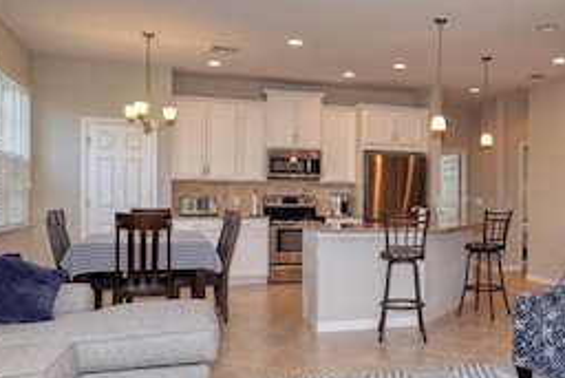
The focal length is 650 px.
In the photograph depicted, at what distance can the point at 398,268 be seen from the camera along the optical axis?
5.63 metres

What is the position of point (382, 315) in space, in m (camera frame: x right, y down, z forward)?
(0.84, 1.03, 5.17)

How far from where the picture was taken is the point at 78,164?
318 inches

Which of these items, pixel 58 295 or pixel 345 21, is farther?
pixel 345 21

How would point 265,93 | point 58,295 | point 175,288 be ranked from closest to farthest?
1. point 58,295
2. point 175,288
3. point 265,93

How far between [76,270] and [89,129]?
343cm

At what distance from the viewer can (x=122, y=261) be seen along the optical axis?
501 centimetres

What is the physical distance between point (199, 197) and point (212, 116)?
1078 mm

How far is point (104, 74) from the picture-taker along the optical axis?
817 cm

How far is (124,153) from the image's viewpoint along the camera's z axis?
324 inches

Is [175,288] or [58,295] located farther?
[175,288]

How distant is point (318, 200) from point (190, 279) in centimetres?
430

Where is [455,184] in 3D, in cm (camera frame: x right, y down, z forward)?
(285, -6, 1019)

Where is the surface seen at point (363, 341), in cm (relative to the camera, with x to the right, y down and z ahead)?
(66, 122, 505)

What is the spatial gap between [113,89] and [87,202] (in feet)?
4.48

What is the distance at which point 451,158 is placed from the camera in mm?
10129

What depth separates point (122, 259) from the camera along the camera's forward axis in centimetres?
502

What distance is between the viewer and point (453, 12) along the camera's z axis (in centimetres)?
541

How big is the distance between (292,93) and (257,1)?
334 cm

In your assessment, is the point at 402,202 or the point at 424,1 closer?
the point at 424,1

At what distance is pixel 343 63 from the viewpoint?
25.1ft

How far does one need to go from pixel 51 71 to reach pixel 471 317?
216 inches

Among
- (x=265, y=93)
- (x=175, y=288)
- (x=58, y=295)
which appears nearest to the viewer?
(x=58, y=295)
